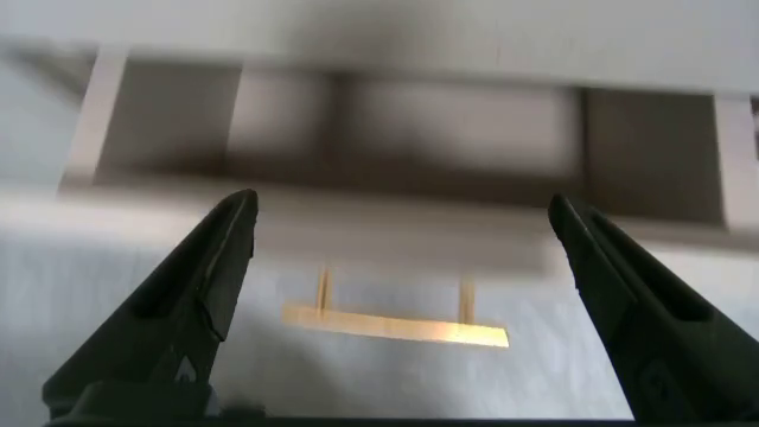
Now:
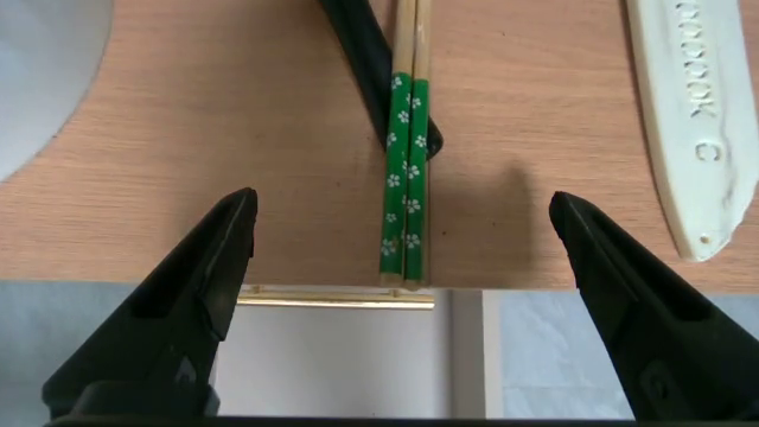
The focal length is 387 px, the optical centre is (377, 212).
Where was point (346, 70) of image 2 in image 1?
out of view
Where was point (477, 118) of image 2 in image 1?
out of view
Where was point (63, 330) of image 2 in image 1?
[51, 271]
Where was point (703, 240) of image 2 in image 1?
out of view
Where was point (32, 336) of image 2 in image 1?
[18, 274]
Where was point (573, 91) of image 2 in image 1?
out of view
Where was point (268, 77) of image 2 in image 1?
out of view
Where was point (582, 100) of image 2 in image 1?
out of view
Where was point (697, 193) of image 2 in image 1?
out of view
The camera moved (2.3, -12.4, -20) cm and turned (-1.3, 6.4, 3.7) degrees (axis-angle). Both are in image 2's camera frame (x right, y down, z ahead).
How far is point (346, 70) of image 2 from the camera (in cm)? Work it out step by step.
In image 1: out of view, so can't triangulate
Depth: about 17.1 cm
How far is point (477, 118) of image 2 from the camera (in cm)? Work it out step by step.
In image 1: out of view, so can't triangulate
Depth: about 17.2 cm
